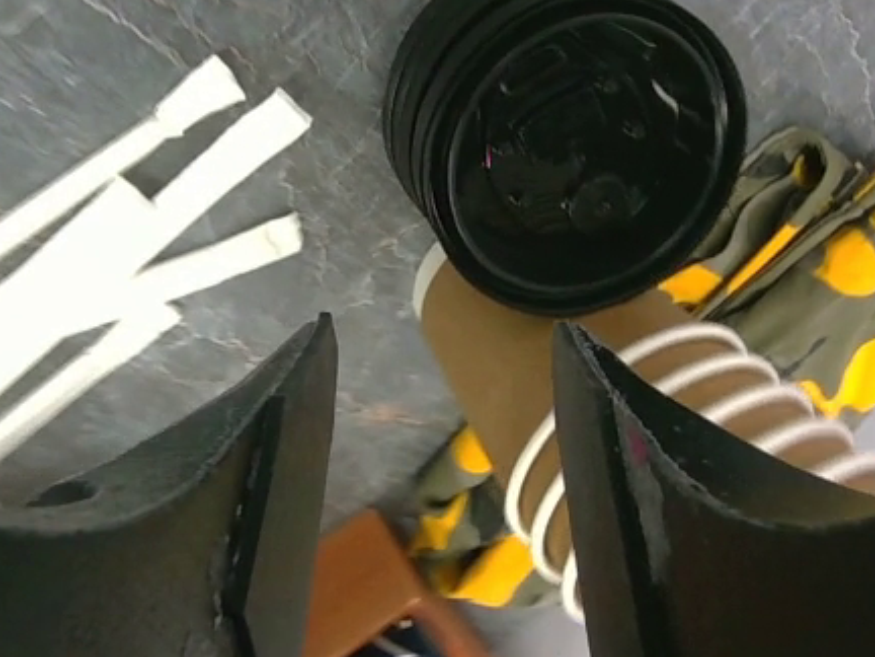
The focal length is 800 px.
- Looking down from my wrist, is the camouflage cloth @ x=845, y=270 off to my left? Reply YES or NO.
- NO
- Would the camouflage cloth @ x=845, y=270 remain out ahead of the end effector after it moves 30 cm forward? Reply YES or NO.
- NO
